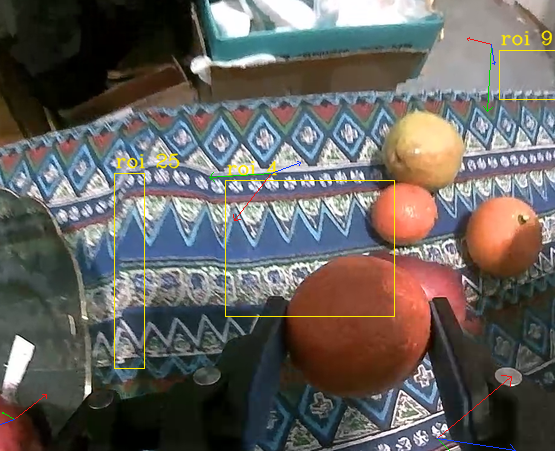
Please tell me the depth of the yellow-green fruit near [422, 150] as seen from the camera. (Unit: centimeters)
24.3 cm
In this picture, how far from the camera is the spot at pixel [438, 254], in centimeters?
27.4 cm
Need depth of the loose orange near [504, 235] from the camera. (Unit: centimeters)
23.2 cm
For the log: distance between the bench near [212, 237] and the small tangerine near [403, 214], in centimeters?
13.4 cm
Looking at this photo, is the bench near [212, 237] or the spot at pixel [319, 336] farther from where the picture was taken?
the bench near [212, 237]
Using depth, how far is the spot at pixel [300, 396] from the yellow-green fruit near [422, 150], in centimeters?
18.6 cm
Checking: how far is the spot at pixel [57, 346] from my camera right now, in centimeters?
22.7 cm
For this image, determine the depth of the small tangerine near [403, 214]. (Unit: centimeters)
24.6 cm
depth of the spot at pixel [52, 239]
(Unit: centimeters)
21.9 cm
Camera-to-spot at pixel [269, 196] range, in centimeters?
28.6 cm
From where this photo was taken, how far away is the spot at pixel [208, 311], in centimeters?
22.8 cm
